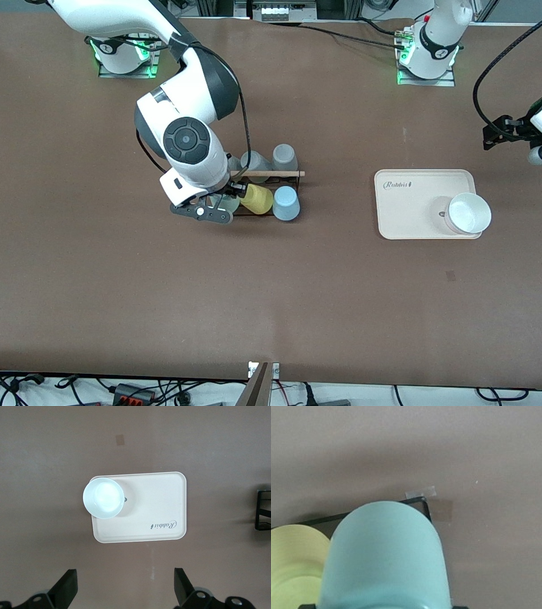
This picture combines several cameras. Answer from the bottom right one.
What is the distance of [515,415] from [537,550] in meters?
0.15

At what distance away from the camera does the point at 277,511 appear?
35.1 cm

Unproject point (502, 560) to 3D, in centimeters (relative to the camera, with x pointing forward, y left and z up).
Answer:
(37.2, -10.4, -5.7)

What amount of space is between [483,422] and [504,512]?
0.10 metres

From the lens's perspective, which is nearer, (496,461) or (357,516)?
(357,516)

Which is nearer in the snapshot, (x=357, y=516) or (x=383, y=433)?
(x=357, y=516)

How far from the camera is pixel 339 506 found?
351 mm

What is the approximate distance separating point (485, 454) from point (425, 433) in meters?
0.06

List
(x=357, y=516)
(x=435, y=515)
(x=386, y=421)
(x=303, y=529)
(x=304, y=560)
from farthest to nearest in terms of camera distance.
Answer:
(x=435, y=515)
(x=386, y=421)
(x=303, y=529)
(x=304, y=560)
(x=357, y=516)

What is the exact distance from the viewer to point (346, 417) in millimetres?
327

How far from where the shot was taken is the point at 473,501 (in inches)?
13.91

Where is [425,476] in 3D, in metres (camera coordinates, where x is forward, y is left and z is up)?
(0.345, -0.020, 0.031)

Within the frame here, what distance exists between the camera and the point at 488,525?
36.1cm

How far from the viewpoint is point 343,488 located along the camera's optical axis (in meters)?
0.35

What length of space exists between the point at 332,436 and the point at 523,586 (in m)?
0.26

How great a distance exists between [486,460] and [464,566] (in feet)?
0.38

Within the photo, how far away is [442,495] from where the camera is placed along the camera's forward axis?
1.151ft

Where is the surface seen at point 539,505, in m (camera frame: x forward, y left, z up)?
(0.356, -0.139, 0.002)

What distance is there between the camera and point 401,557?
152mm

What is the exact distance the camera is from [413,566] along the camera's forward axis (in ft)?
0.49

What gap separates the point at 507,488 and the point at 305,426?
0.21 m

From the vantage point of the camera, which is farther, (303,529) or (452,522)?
(452,522)

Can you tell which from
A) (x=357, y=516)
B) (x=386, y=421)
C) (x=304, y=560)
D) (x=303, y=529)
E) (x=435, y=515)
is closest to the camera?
(x=357, y=516)
